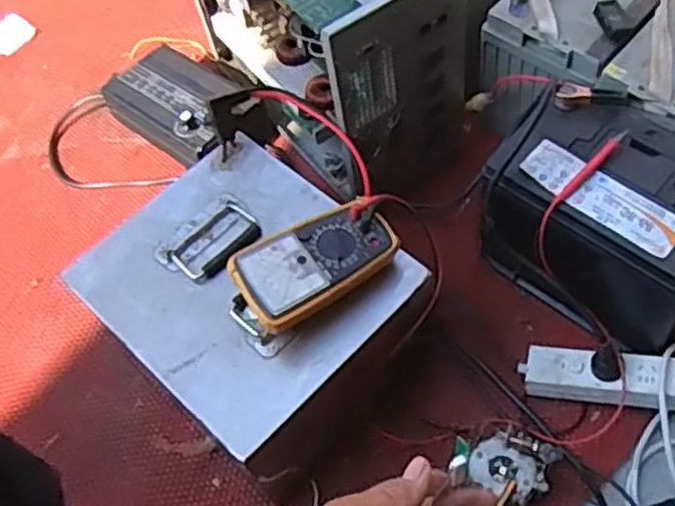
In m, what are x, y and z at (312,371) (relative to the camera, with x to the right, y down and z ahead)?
(-0.022, 0.114, 0.735)

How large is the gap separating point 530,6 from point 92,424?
0.725 meters

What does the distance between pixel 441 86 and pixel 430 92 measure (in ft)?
0.054

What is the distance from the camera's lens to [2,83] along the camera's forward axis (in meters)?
1.237

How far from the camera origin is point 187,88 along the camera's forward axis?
1.086 meters

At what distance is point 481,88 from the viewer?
987mm

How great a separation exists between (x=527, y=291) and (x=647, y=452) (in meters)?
0.231

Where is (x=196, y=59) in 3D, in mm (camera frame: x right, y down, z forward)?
(-228, -318, 1235)

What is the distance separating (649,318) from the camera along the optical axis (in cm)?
80.6

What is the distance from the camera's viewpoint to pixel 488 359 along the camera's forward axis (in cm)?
88.7

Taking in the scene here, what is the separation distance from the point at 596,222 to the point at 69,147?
31.10 inches

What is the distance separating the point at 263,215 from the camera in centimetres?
84.6

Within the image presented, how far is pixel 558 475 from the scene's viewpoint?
81.1 centimetres

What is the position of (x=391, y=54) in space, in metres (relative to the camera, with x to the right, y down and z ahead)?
(0.063, -0.224, 0.836)

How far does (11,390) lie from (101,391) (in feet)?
0.381

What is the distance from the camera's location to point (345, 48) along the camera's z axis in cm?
78.8

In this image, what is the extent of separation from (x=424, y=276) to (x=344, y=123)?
0.707ft

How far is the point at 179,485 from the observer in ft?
2.822
